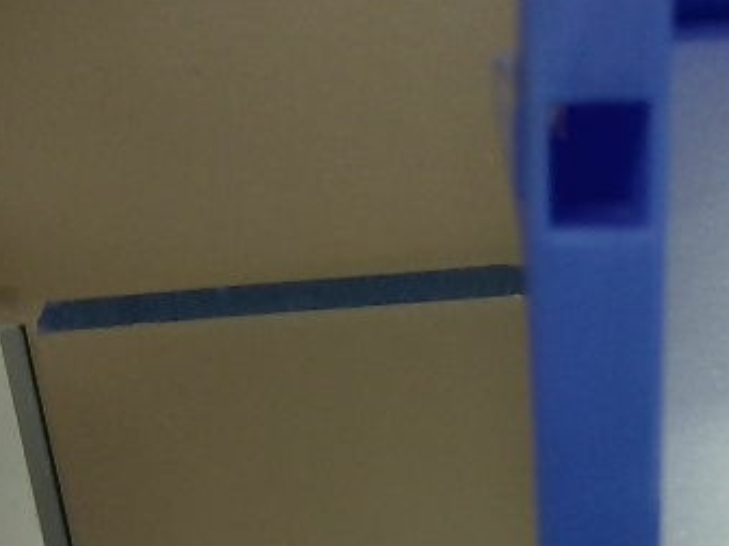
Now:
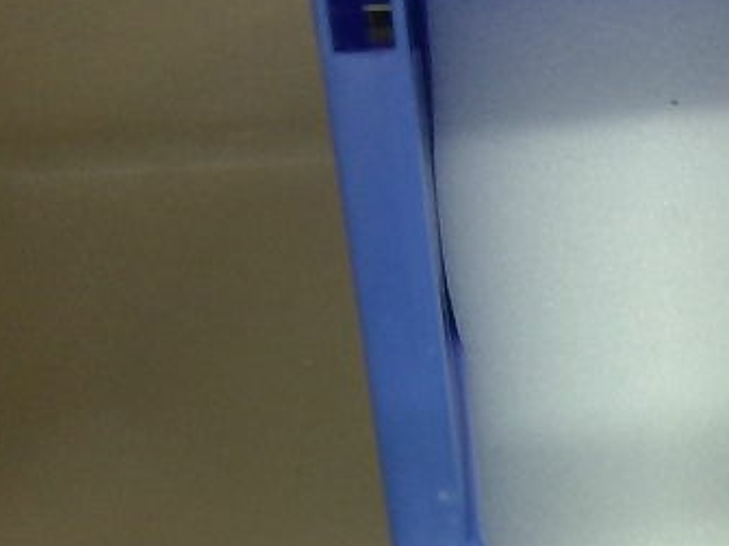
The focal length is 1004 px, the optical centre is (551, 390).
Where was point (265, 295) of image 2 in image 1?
out of view
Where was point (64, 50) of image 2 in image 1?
out of view
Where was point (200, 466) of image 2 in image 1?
out of view
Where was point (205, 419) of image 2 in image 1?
out of view
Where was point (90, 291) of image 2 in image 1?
out of view
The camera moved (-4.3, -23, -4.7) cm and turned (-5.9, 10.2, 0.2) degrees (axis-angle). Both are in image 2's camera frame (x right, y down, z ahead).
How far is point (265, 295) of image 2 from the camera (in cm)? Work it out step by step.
Same point in image 1: out of view, so can't triangulate
Estimated depth ≈ 27.9 cm
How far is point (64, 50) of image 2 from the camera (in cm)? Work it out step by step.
Same point in image 1: out of view, so can't triangulate
Estimated depth ≈ 25.3 cm
